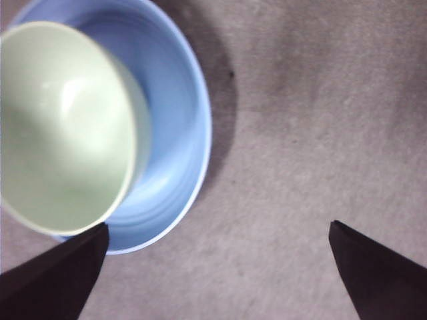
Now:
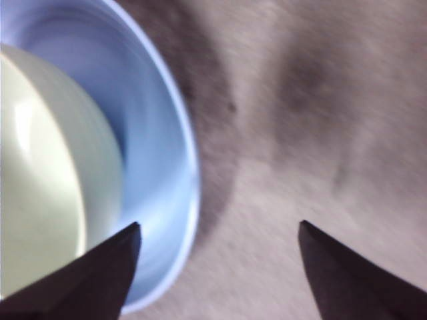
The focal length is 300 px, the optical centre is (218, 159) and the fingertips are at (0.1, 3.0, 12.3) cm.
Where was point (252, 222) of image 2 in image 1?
[249, 159]
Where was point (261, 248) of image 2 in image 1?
[257, 179]
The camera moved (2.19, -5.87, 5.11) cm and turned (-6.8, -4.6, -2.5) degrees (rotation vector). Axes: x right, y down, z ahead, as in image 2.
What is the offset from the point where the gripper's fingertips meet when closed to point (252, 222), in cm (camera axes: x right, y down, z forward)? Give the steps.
In image 1: (249, 159)
Lens distortion: small
With the camera's turn undone = (249, 159) rotated by (6.8, 4.6, 2.5) degrees = (275, 125)
Shift in y = 125 - 222 = -97 px
Pixels from centre = 125 - 159 = -34 px
Depth = (focal length * move down - pixels from centre * move ahead) / shift = (300 * (-5.87) - (-34) * 5.11) / (-97) = (-1761 - (-173.74)) / (-97) = -1587.26 / (-97) = 16.4 cm
Right of the camera = (x - centre x) * depth / focal length = (252 - 218) * 16.4 / 300 = 1.9 cm
Down from the camera = (y - centre y) * depth / focal length = (222 - 159) * 16.4 / 300 = 3.4 cm
From the fingertips = (right, down, depth) - fingertips = (1.9, 3.4, 16.4) - (0.1, 3.0, 12.3) = (1.8, 0.4, 4.1) cm
If I closed now, would that point be between the fingertips? no
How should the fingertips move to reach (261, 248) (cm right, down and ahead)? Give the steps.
In image 1: (257, 179)
Lens distortion: small
With the camera's turn undone = (257, 179) rotated by (6.8, 4.6, 2.5) degrees = (282, 146)
Shift in y = 146 - 248 = -102 px
Pixels from centre = 146 - 159 = -13 px
Depth = (focal length * move down - pixels from centre * move ahead) / shift = (300 * (-5.87) - (-13) * 5.11) / (-102) = (-1761 - (-66.43)) / (-102) = -1694.57 / (-102) = 16.6 cm
Right of the camera = (x - centre x) * depth / focal length = (261 - 218) * 16.6 / 300 = 2.4 cm
Down from the camera = (y - centre y) * depth / focal length = (248 - 159) * 16.6 / 300 = 4.9 cm
From the fingertips = (right, down, depth) - fingertips = (2.4, 4.9, 16.6) - (0.1, 3.0, 12.3) = (2.3, 1.9, 4.3) cm
If I closed now, would that point be between the fingertips? no
